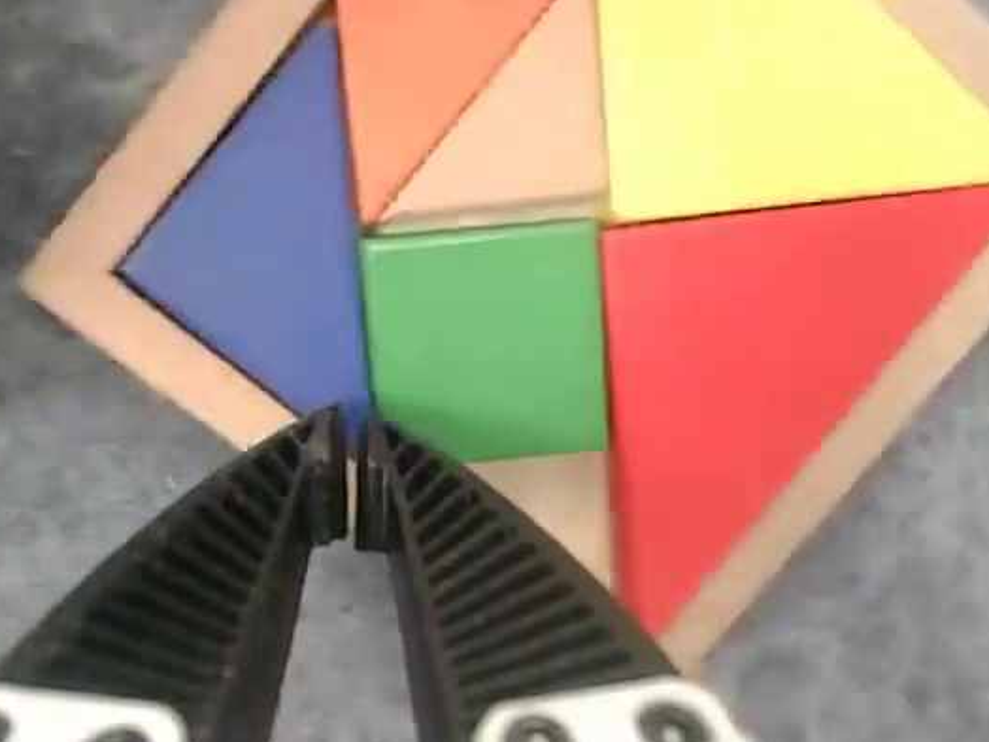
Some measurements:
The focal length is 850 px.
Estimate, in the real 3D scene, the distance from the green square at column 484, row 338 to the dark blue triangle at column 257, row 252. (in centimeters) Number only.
3.5
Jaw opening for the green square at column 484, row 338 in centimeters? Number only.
3.4
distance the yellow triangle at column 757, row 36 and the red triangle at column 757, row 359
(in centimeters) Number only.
4.7
